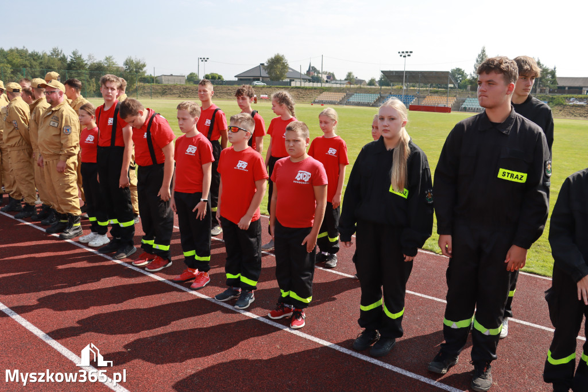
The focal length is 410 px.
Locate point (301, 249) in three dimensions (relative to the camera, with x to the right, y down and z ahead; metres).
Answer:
(0.08, 0.55, 4.13)

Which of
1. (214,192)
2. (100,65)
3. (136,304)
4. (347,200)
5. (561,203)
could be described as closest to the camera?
(561,203)

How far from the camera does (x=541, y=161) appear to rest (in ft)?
9.85

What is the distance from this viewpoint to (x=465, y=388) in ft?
10.9

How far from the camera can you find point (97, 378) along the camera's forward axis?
3342mm

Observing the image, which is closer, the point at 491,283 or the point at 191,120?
the point at 491,283

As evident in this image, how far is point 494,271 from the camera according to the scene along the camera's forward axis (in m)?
3.16

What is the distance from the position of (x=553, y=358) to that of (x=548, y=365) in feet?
0.26

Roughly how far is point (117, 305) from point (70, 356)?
0.99m

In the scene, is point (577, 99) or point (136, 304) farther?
point (577, 99)

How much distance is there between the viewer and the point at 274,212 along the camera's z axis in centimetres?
439

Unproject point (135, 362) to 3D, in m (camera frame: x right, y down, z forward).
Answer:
(-1.39, 1.45, 3.54)

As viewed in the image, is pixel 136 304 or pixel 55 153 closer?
pixel 136 304

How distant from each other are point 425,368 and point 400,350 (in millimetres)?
318

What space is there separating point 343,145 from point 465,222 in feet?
8.18

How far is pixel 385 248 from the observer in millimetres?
3562

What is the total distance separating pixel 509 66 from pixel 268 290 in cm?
357

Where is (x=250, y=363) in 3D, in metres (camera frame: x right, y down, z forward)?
(-0.39, 1.47, 3.56)

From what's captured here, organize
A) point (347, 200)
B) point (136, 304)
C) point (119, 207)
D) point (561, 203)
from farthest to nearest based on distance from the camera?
point (119, 207) > point (136, 304) > point (347, 200) > point (561, 203)

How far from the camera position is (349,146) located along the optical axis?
1869 centimetres

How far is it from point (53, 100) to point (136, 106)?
2186 millimetres

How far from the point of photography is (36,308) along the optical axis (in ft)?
14.6

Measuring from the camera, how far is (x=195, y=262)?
527 centimetres
